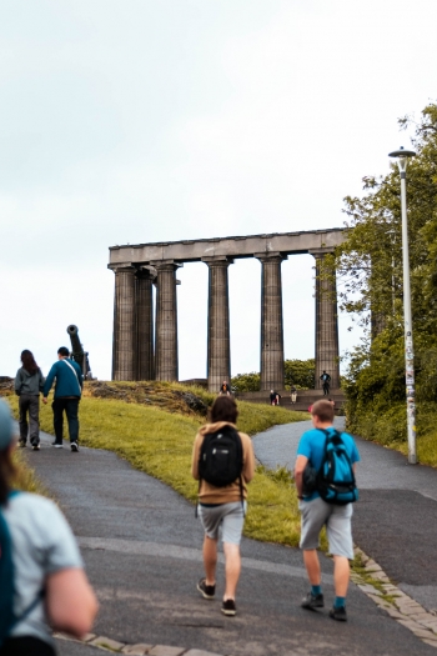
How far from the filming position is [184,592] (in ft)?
36.8

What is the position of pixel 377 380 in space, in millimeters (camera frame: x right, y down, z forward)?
(4537, 1486, 33959)

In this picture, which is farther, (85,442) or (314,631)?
(85,442)

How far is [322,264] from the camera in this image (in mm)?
44661

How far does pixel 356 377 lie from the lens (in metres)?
36.0

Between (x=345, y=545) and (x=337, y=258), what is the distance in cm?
3278

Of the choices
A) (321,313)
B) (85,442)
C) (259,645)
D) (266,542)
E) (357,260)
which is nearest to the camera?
(259,645)

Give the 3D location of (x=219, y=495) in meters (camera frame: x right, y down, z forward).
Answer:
(0.00, 1.47, 10.53)

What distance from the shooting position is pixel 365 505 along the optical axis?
62.3 ft

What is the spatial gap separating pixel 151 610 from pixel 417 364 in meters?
21.7

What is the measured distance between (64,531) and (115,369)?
7177 centimetres

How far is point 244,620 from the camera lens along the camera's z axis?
10233 mm

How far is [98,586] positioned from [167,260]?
2516 inches

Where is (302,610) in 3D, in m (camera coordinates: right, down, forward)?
(0.77, 2.58, 11.06)

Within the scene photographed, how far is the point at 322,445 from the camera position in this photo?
11.0m

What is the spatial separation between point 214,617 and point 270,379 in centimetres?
5956

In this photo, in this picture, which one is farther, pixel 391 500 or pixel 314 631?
pixel 391 500

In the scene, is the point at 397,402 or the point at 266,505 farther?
the point at 397,402

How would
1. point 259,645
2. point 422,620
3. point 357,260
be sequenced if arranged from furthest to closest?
point 357,260, point 422,620, point 259,645

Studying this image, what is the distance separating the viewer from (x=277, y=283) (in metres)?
71.4

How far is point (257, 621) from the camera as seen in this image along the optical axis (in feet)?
33.7

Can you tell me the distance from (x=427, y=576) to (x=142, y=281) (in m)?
65.8

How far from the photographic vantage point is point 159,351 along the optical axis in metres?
73.5
